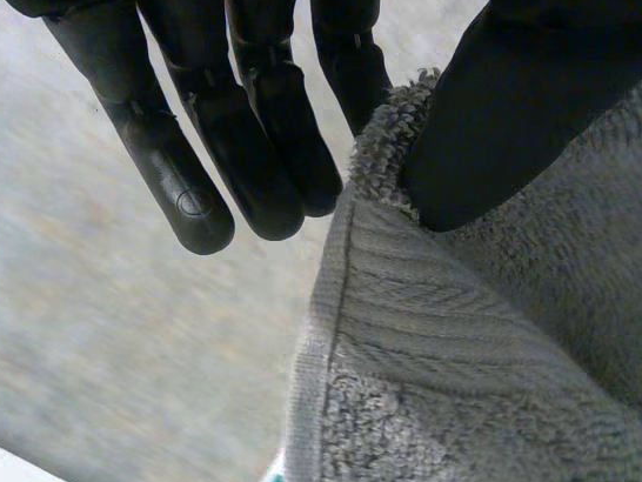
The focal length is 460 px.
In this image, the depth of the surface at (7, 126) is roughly 0.60 metres.
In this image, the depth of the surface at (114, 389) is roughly 0.63 metres.
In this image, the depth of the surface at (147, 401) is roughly 0.64 metres.
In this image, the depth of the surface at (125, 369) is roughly 0.63 metres.
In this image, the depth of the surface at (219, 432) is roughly 0.66 metres.
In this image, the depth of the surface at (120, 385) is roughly 0.63 metres.
